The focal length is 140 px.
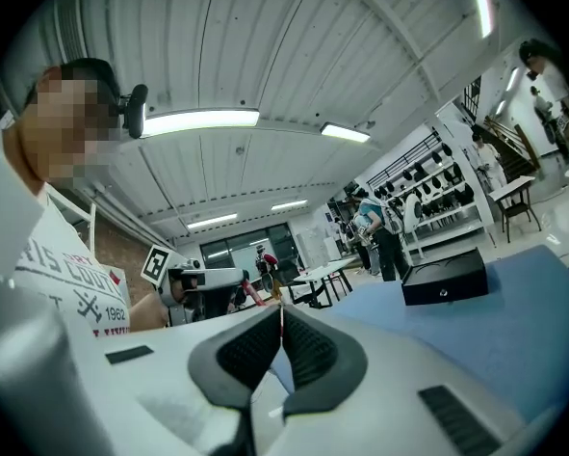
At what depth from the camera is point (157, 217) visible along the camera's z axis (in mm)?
2329

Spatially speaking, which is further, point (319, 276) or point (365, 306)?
point (319, 276)

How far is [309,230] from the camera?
4.426 meters

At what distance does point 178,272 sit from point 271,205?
148.90 inches

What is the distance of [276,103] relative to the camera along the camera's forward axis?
1470mm

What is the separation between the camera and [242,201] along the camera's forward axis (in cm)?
311.4

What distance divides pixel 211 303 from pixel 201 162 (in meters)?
2.257

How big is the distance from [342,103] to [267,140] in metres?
1.254

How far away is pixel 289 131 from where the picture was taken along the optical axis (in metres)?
1.750

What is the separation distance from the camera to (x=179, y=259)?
231 mm

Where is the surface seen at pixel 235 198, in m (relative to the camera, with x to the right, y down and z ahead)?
(-1.081, -0.657, 3.079)

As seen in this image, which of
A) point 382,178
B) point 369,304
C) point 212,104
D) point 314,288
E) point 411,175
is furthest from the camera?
point 382,178

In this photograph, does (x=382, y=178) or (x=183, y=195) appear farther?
(x=382, y=178)

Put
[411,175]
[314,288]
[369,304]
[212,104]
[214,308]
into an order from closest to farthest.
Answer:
[214,308]
[369,304]
[212,104]
[314,288]
[411,175]

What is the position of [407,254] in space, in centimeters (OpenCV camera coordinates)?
(190.7, 41.6, 183.3)

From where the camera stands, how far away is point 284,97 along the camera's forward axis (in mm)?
1419

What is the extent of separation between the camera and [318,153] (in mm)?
2607

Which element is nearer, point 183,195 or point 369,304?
point 369,304

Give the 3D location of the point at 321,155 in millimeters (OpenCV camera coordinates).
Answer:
(731, -1451, 2697)

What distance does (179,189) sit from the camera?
214.2cm

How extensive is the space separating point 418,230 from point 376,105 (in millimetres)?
2804

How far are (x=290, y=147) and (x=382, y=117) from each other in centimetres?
190.9

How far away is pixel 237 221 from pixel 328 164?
2.839 meters
